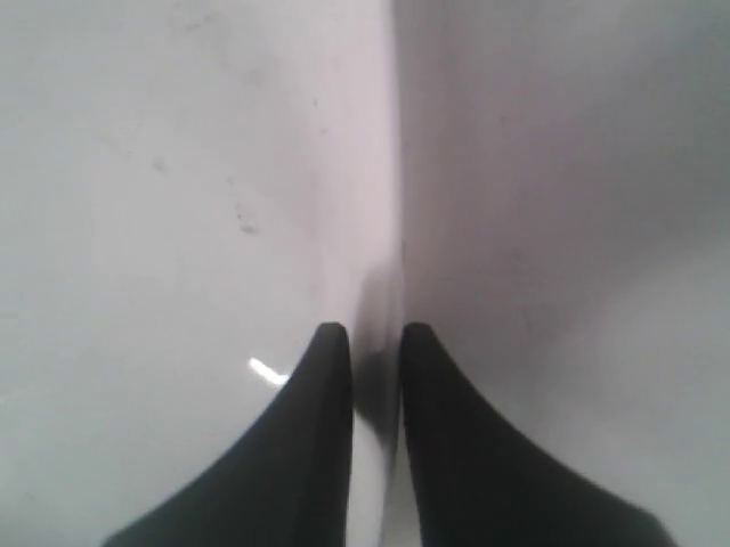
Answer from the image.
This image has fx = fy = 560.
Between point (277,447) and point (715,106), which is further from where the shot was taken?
point (715,106)
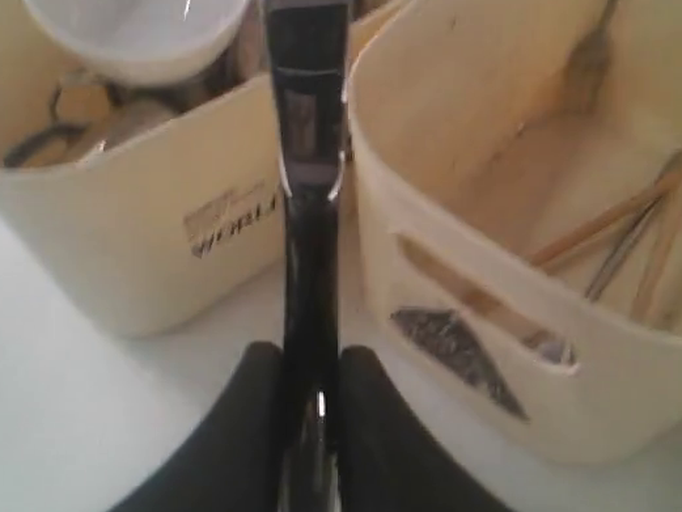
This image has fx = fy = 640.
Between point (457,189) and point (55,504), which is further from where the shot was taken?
point (457,189)
